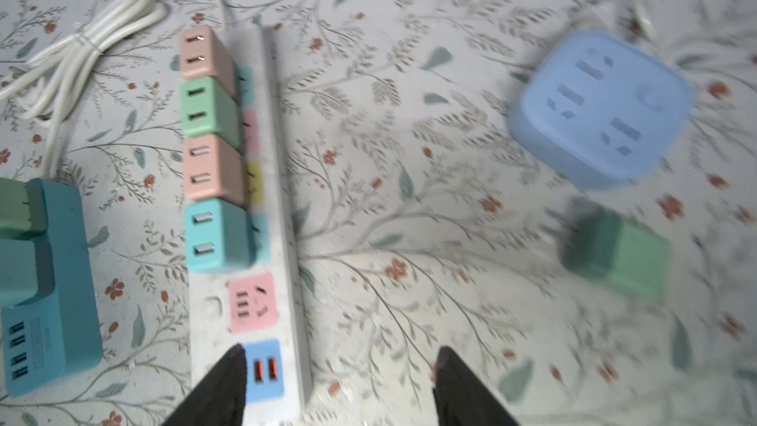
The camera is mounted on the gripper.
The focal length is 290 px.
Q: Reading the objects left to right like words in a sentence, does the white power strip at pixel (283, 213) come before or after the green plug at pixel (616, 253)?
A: Before.
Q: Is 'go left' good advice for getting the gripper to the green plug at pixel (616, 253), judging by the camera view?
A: No.
